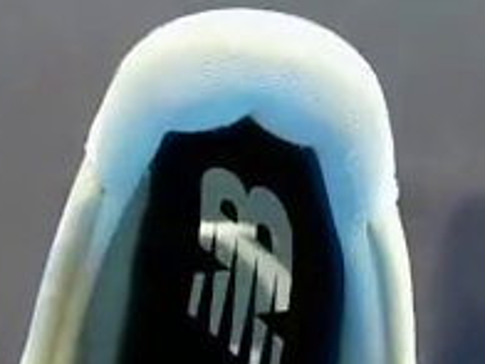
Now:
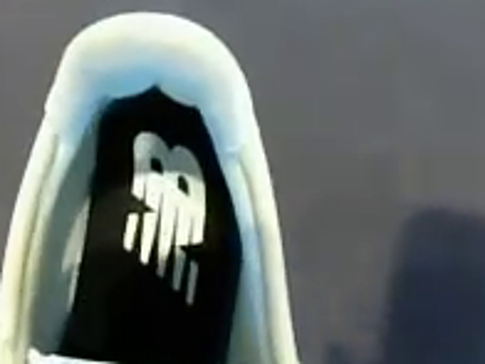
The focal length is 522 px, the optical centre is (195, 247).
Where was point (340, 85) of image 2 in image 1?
[408, 102]
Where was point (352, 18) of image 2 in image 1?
[416, 27]
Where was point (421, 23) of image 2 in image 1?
out of view
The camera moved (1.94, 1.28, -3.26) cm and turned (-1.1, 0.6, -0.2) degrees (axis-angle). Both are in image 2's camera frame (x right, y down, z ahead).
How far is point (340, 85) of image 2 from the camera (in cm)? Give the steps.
Same point in image 1: (408, 102)
Lens distortion: too large to triangulate
Depth ≈ 23.8 cm
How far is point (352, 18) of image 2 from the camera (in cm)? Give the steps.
Same point in image 1: (416, 27)
Lens distortion: too large to triangulate
Depth ≈ 24.5 cm
